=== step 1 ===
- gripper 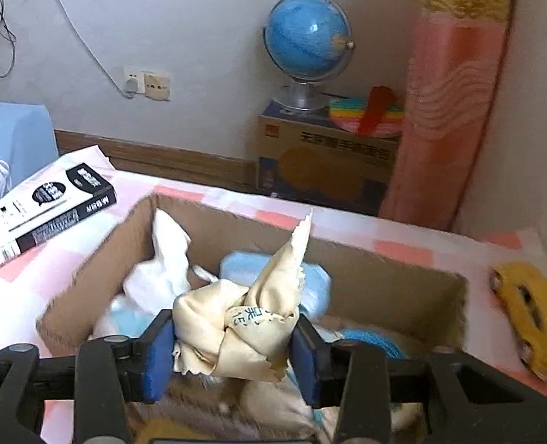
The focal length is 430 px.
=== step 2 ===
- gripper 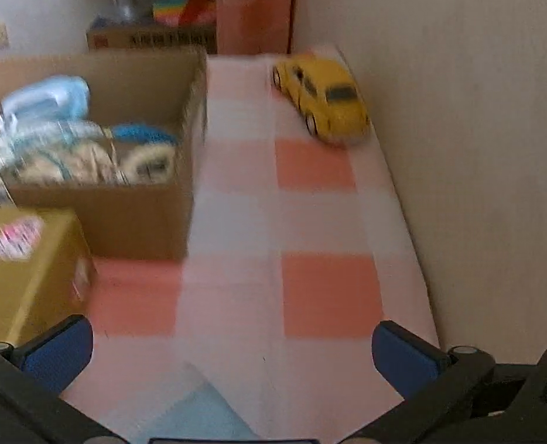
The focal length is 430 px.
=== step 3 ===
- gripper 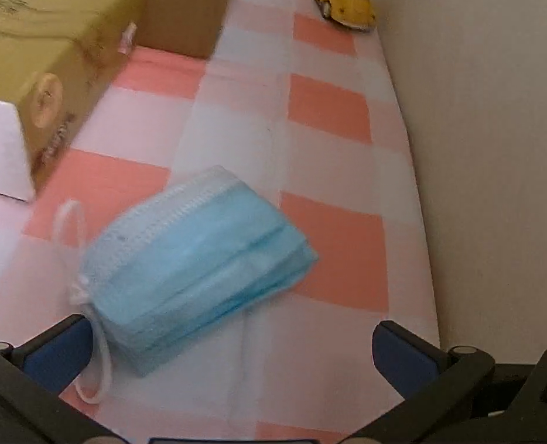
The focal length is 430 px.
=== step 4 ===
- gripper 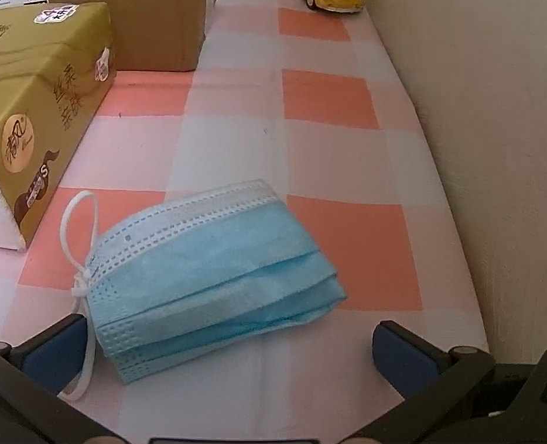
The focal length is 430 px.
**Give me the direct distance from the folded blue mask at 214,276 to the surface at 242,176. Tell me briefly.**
Just about 8.0 centimeters.

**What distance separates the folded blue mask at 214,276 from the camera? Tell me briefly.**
Roughly 13.6 centimeters from the viewpoint.

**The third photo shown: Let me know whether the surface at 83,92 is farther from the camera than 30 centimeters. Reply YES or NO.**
NO

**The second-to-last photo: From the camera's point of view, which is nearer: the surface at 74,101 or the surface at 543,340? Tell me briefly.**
The surface at 543,340 is nearer the lens.

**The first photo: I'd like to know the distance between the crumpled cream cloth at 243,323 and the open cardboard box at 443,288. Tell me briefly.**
Best guess: 18.2 centimeters.

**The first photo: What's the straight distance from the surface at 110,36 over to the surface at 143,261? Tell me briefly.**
Just about 116.1 centimeters.

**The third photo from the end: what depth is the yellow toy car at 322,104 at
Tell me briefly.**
Roughly 32.1 centimeters from the viewpoint.

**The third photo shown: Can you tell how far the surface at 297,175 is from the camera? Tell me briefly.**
Looks like 22.8 centimeters.

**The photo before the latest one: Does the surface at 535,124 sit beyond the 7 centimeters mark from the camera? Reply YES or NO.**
YES

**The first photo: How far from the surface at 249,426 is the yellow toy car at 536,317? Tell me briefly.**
It's about 23.5 centimeters.

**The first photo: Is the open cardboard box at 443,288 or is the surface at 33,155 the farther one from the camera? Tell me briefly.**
Looks like the surface at 33,155.

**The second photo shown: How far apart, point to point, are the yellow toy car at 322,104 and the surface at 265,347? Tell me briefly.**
Just about 19.1 centimeters.

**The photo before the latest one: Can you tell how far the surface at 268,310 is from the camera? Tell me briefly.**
Close to 17.6 centimeters.

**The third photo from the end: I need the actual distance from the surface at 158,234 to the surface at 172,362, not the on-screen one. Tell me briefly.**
Estimated: 6.7 centimeters.

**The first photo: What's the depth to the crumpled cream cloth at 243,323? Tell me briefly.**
It's about 13.1 centimeters away.

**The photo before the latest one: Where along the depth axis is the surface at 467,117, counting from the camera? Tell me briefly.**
Roughly 22.1 centimeters from the viewpoint.

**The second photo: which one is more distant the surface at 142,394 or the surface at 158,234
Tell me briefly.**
The more distant is the surface at 158,234.

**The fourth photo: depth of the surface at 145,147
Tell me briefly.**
21.4 centimeters or so.

